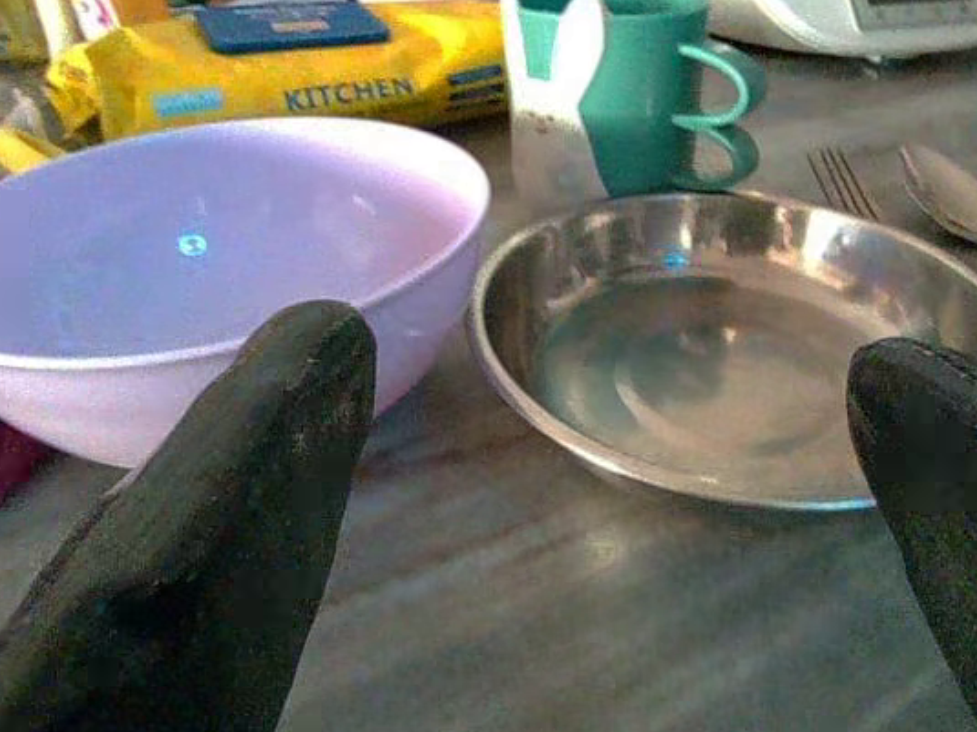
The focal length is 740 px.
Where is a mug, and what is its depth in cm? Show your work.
Position in the image: (605, 59)
Edges: (509, 99), (764, 81)
Size in the image = sqrt((764 - 509)^2 + (99 - 81)^2) = 256 px
Actual size: about 9.6 cm
Depth = focal length * actual size / size in the image = 740 * 9.6 / 256 = 27.8 cm
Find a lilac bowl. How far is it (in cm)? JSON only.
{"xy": [143, 252], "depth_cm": 21.3}
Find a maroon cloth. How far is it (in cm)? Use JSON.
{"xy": [4, 457], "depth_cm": 18.8}
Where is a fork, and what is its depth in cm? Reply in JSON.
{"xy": [833, 170], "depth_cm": 37.3}
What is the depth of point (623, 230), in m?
0.263
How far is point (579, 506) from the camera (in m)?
0.184
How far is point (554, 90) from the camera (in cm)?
27.2
